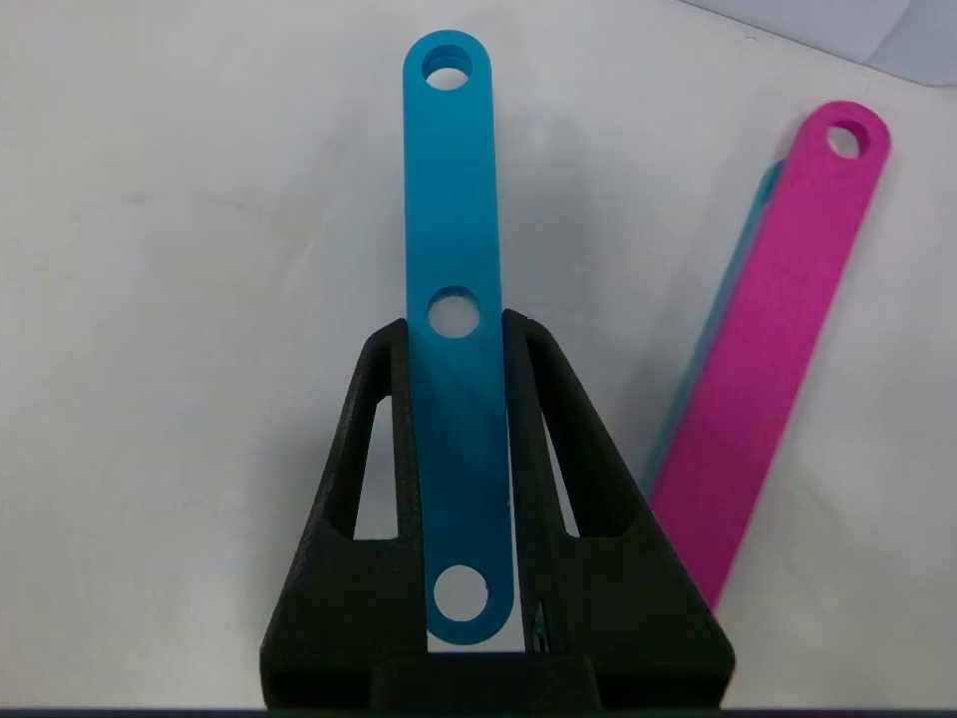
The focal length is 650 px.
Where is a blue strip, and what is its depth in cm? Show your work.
Pixel: (451, 198)
Edge pixels: (409, 340), (502, 335)
Apparent size = sqrt((502 - 409)**2 + (340 - 335)**2) = 93 px
Physical size ~ 1.8 cm
Depth = focal length * physical size / apparent size = 650 * 1.8 / 93 = 12.6 cm
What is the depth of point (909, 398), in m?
0.150
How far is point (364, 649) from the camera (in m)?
0.074
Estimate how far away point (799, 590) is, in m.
0.143
